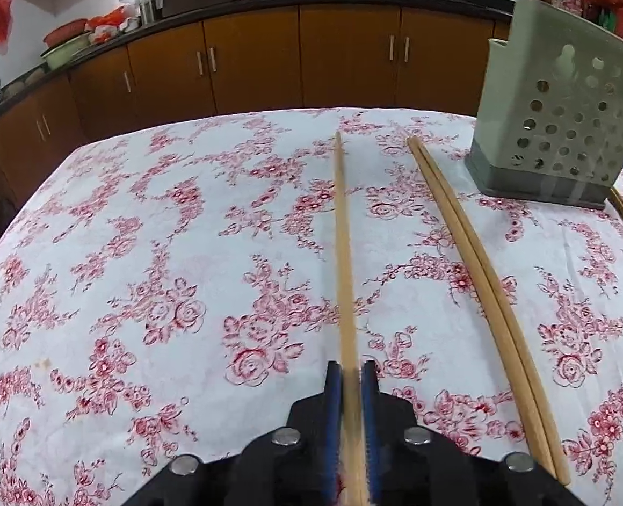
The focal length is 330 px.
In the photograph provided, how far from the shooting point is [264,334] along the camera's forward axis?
0.142m

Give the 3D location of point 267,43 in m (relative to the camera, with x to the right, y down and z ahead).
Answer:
(-0.192, -0.816, 1.100)

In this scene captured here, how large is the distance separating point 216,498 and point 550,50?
0.244 meters

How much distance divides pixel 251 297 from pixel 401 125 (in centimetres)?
21.7

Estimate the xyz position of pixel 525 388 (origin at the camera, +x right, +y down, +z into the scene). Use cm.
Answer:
(8.7, 5.4, 10.7)

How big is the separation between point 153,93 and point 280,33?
0.612m

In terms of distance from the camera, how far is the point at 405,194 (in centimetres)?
20.9

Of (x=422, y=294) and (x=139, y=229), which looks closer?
(x=422, y=294)

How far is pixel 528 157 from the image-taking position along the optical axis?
18.3cm

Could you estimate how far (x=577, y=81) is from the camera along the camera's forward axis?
0.133 metres

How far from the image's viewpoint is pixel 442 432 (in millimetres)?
104

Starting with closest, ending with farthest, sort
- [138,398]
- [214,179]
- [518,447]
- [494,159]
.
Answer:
[518,447] → [138,398] → [494,159] → [214,179]

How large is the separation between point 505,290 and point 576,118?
13.4 centimetres

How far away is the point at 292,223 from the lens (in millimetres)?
194

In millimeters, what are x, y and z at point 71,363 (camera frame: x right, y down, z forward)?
(-129, 53, 134)

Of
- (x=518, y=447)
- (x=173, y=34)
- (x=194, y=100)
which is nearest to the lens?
(x=518, y=447)

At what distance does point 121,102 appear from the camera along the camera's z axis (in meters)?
1.250

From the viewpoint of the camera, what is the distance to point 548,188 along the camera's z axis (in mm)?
196

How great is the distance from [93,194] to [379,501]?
1.015ft

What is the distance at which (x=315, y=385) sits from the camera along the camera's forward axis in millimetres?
123

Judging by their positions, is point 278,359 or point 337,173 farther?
point 337,173

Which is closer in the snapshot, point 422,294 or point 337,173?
point 422,294

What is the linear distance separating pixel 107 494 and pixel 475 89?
151.7cm
